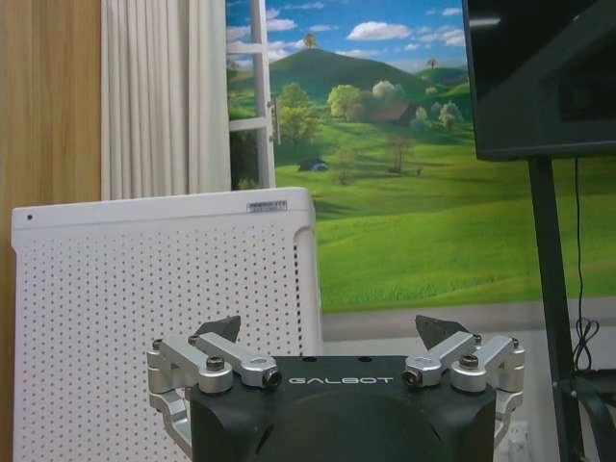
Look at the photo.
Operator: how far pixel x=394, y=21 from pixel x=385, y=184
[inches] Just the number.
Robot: 20.9
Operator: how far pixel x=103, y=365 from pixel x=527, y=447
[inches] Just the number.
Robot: 44.2
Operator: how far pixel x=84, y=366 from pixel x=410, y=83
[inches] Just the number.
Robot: 44.7
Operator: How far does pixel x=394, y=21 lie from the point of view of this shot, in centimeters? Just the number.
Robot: 120.8
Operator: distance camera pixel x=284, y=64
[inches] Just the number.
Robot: 48.4
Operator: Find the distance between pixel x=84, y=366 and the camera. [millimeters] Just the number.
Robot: 664
